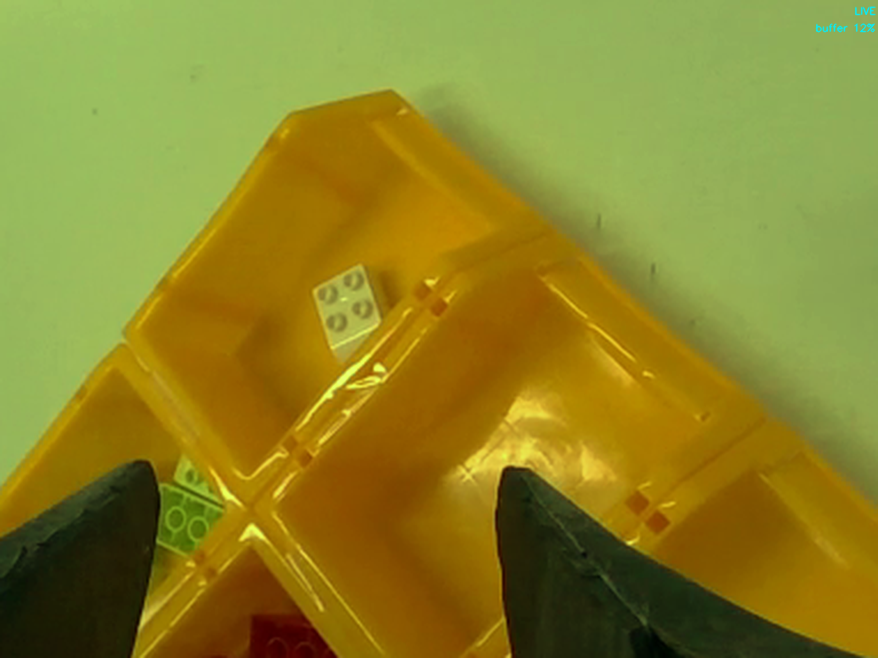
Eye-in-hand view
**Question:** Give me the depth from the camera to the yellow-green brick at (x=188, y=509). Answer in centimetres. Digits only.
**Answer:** 48.6

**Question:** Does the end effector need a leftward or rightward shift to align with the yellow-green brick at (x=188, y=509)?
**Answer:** left

